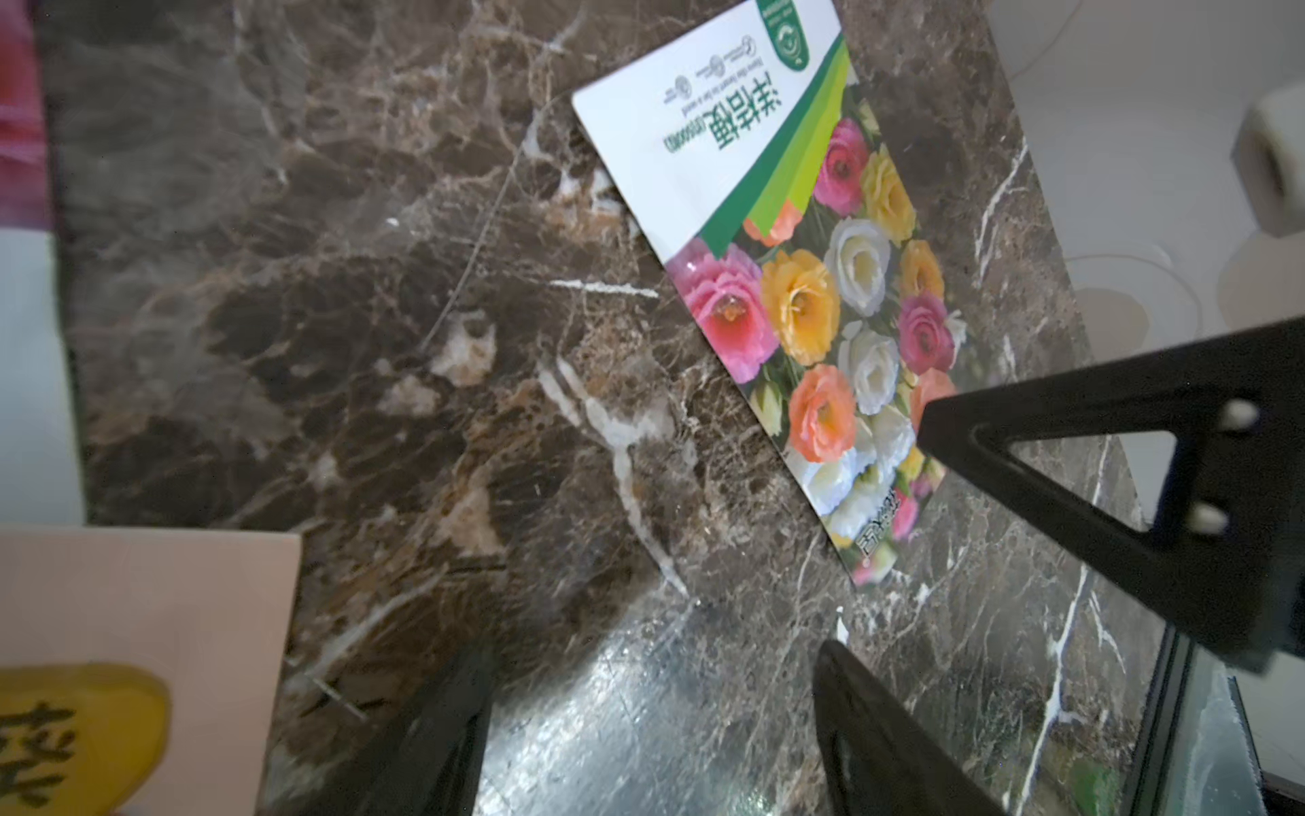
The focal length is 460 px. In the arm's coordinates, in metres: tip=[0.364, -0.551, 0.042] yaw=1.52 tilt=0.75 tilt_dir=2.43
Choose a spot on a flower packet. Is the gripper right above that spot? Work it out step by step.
Flower packet: pixel (731, 128)
Where the gripper would land: (602, 631)
Error right in the picture: about 0.039 m
Error up in the picture: about 0.136 m
Picture right, in the arm's axes = (cos(yaw), sin(yaw)) = (cos(1.52), sin(1.52)) = (0.051, 0.999)
Picture up, in the arm's axes = (-sin(yaw), cos(yaw)) = (-0.999, 0.051)
Move = error right * picture right + error up * picture up = 0.039 * (0.051, 0.999) + 0.136 * (-0.999, 0.051) = (-0.134, 0.046) m
New position = tip + move = (0.364, -0.551) + (-0.134, 0.046) = (0.230, -0.505) m
Distance to move = sqrt((-0.134)^2 + 0.046^2) = 0.142 m
Lined up (within 0.02 m)? 0.142 >= 0.02, so no
